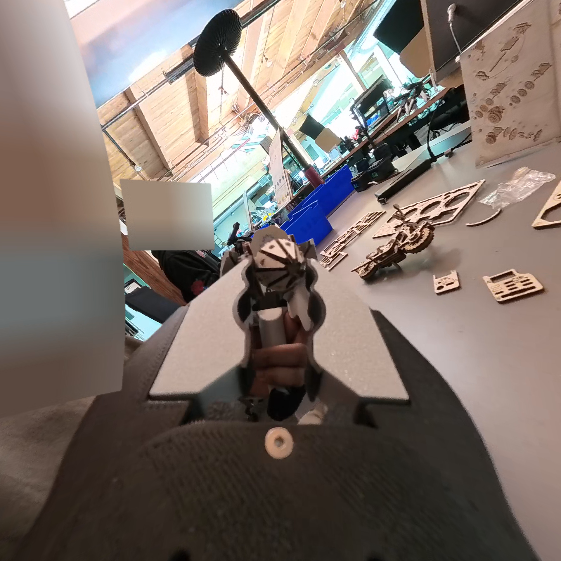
1. Estimate the real-world distance between the point at column 523, row 233 and the point at column 519, row 454. Give it in mm. Reply in plain English.
approx 208 mm
2. please estimate depth for the point at column 440, row 71
Give it in mm. Reply in plain English.
408 mm, roughly.
3. Is it the point at column 495, row 31 or the point at column 523, row 233 that's closer to the camera? Reply in plain English.
Pretty sure it's the point at column 523, row 233.
